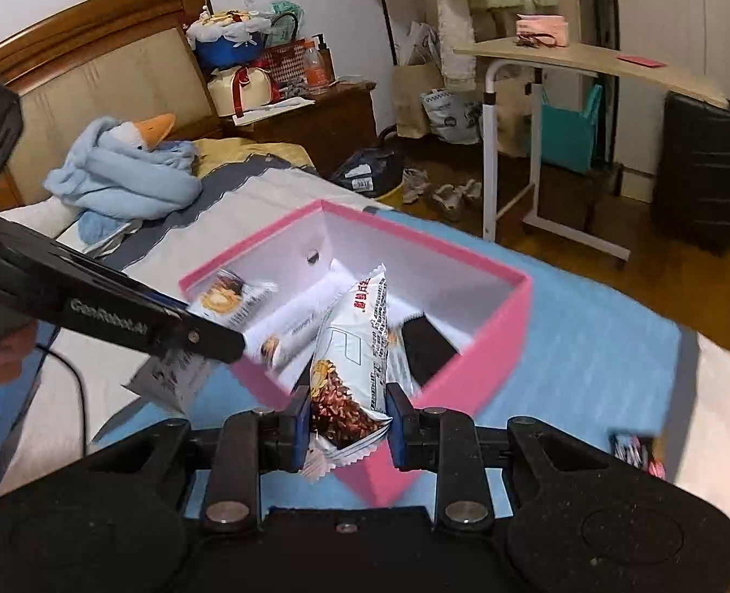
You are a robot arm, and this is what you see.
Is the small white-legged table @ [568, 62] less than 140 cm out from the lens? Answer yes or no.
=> Yes
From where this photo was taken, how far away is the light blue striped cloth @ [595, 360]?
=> Roughly 37.0 cm
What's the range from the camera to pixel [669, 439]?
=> Roughly 28.2 cm
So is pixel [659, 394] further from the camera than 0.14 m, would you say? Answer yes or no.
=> Yes
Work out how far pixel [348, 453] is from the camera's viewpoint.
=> Roughly 12.0 cm
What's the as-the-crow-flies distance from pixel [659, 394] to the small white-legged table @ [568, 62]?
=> Roughly 63.2 cm
